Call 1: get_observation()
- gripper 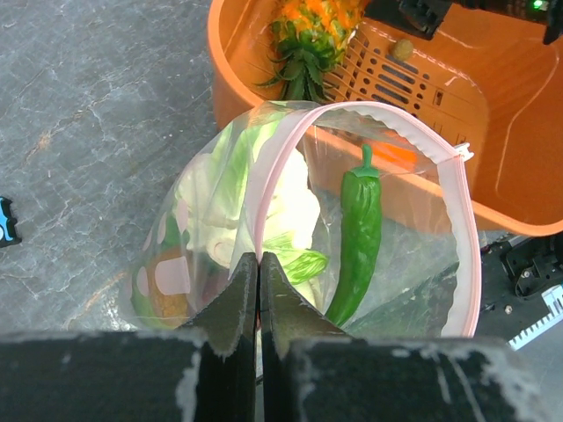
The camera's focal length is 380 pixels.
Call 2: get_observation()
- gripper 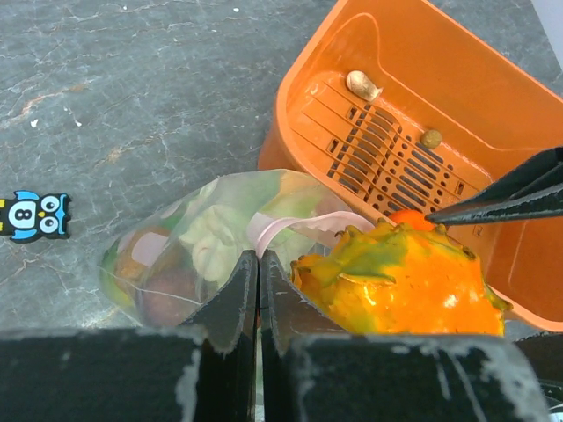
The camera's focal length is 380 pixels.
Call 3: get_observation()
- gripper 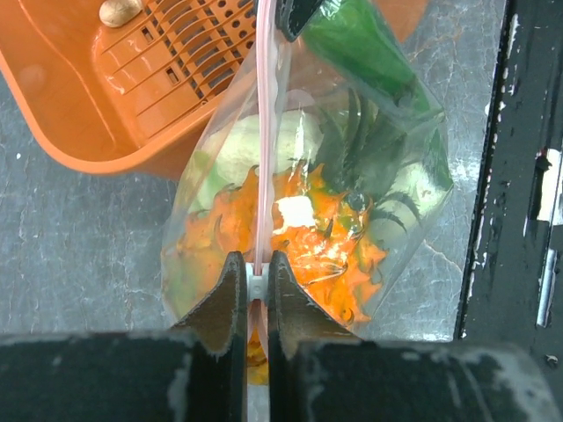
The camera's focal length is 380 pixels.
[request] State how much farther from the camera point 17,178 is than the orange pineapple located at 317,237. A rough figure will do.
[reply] around 12 inches
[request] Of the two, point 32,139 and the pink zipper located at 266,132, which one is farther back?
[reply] point 32,139
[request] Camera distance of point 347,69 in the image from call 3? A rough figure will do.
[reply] around 7 inches
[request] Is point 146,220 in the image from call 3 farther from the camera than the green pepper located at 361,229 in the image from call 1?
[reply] yes
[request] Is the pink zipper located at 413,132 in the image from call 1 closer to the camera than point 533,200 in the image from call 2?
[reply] no
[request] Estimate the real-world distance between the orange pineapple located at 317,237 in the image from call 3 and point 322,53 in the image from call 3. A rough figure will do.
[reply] around 3 inches
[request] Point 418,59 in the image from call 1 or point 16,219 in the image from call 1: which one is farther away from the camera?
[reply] point 418,59 in the image from call 1
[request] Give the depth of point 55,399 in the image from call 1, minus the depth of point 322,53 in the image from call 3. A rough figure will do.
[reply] -5 inches
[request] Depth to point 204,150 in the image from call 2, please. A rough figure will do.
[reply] around 19 inches
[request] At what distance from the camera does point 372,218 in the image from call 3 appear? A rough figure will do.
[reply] around 7 inches
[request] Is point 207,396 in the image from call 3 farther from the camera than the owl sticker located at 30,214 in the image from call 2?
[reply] no
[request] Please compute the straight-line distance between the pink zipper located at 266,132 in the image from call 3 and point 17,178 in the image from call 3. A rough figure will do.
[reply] around 19 inches
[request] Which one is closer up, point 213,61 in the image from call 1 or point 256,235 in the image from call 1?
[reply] point 256,235 in the image from call 1
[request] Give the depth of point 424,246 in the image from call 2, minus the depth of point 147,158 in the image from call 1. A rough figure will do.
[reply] -11 inches
